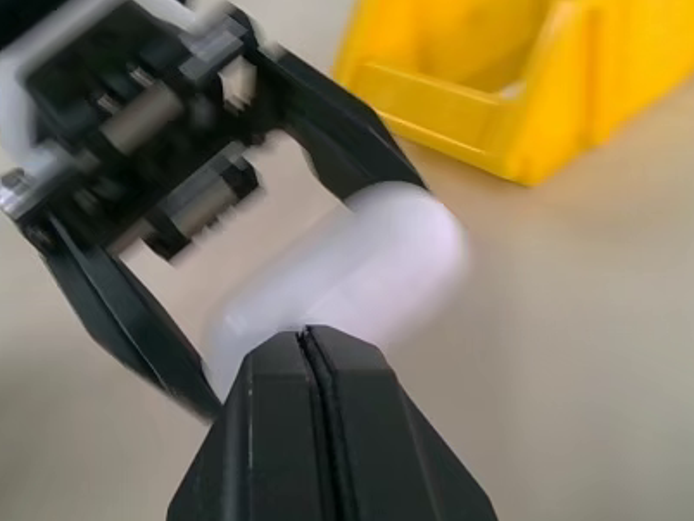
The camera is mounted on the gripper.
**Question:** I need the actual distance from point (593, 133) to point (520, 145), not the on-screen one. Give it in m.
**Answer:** ~0.046 metres

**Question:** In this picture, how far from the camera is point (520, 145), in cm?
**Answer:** ~30.2 centimetres

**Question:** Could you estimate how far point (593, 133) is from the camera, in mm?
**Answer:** ~327 millimetres

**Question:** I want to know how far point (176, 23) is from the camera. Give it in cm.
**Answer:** ~17.2 centimetres

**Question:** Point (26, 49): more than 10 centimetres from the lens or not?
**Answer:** Yes

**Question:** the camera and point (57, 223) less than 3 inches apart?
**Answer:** No

